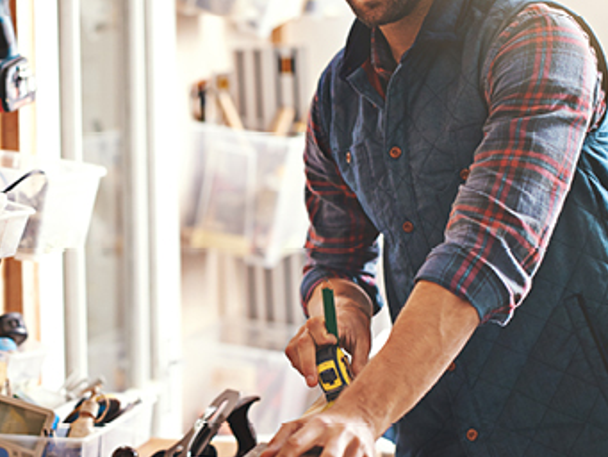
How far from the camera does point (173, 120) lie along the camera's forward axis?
8.29ft

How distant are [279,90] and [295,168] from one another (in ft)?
1.01

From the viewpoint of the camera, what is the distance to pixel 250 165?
281 centimetres

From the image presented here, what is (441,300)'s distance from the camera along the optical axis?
3.29 feet

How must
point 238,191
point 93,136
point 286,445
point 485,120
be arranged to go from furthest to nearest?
point 238,191 → point 93,136 → point 485,120 → point 286,445

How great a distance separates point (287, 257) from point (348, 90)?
176 centimetres

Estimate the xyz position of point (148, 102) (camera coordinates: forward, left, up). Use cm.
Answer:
(245, 39, 32)

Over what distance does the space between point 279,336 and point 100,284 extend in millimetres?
898

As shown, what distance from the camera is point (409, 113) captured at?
52.4 inches

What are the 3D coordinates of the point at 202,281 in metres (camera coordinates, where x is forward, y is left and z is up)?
(3.14, 0.33, -0.17)

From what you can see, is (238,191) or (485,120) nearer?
(485,120)

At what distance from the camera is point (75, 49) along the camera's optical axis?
2.13 meters

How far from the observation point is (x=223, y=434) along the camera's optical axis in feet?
7.19

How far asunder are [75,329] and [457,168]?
3.96ft

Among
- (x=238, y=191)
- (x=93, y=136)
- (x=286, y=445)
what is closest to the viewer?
(x=286, y=445)

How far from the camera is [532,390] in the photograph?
131 centimetres

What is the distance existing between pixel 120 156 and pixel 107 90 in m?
0.17

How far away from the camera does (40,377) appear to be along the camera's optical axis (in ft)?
6.38

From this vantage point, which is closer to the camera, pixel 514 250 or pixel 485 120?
pixel 514 250

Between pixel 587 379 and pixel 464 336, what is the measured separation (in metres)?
0.34

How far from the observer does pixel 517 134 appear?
3.56 feet

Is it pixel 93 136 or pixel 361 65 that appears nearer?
pixel 361 65

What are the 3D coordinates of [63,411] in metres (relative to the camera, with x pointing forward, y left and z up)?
(1.71, 0.42, -0.32)
